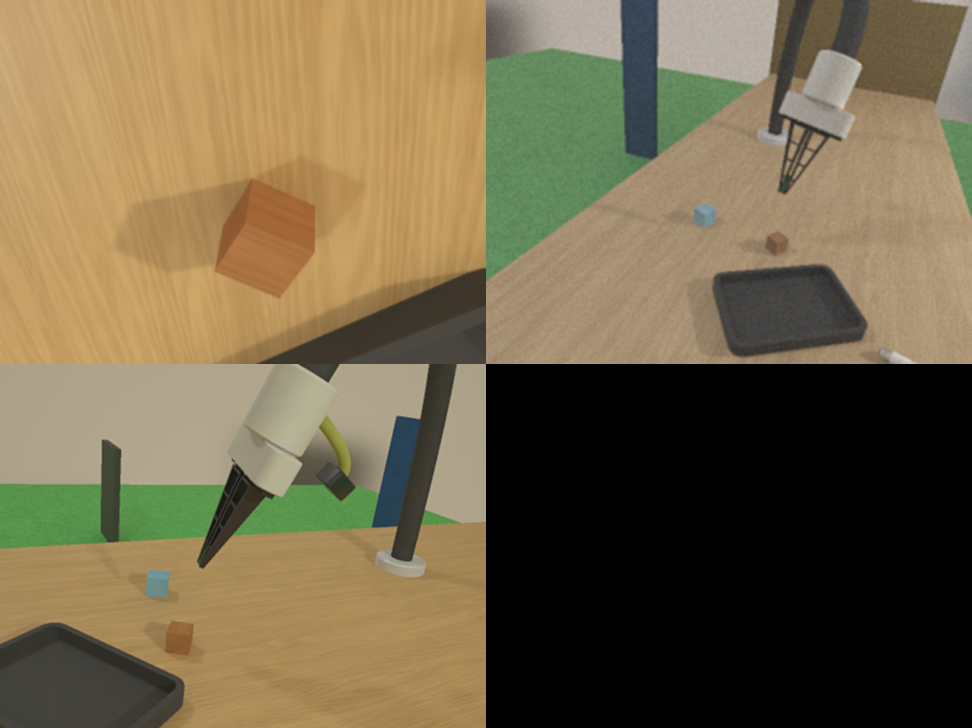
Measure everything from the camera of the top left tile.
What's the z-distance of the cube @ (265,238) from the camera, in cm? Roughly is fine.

22 cm

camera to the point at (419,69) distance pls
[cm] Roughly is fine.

20 cm

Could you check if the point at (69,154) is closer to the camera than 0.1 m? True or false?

false

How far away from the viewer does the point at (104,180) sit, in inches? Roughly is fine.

9 in

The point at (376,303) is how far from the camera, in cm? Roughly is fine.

26 cm

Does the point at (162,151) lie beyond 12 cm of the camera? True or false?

true

